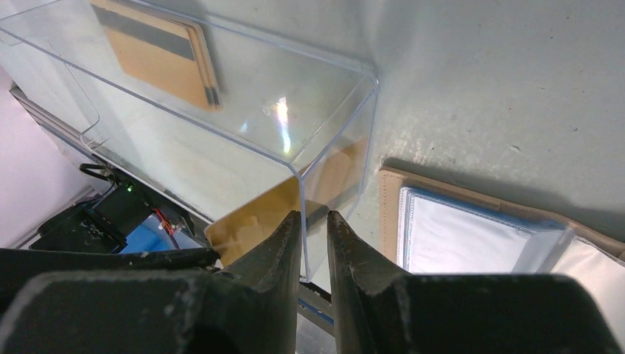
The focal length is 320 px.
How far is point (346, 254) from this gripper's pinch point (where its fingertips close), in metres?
0.060

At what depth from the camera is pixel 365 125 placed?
0.509 feet

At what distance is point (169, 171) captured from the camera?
14.37 inches

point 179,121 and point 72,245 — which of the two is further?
point 72,245

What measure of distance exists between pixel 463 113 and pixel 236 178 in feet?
0.667

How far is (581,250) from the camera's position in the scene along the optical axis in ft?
0.417

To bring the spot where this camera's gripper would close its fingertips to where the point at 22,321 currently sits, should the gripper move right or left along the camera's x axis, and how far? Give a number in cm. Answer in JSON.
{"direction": "left", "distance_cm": 2.9}

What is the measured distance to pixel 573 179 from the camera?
11.7 cm

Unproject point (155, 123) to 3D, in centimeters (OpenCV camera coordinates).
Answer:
(-15.0, -5.2, 29.5)

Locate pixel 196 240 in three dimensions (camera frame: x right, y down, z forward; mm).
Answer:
(-190, 99, 506)

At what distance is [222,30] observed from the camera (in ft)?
0.539

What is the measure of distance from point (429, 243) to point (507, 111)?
3.43 inches

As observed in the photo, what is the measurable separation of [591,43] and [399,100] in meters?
0.063

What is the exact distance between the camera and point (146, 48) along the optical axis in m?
0.211

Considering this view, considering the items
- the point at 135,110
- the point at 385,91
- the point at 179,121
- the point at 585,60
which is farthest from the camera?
the point at 135,110

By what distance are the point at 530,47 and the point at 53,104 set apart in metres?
0.563

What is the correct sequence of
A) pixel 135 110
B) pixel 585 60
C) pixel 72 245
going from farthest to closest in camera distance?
pixel 72 245
pixel 135 110
pixel 585 60

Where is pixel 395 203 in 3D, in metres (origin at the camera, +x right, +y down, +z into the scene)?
(0.045, 0.014, 0.178)

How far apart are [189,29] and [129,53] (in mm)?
80

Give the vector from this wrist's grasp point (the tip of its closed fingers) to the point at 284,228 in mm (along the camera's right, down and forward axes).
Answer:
(-11, 1, -35)

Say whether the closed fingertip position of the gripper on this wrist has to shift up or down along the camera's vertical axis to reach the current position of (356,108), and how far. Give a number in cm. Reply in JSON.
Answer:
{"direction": "up", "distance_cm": 5.0}

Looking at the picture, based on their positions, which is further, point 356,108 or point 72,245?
point 72,245

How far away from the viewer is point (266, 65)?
0.164 metres

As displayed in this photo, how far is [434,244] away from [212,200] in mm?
254

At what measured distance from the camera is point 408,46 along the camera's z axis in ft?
0.385

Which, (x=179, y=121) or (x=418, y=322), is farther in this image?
(x=179, y=121)

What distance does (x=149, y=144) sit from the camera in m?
0.343
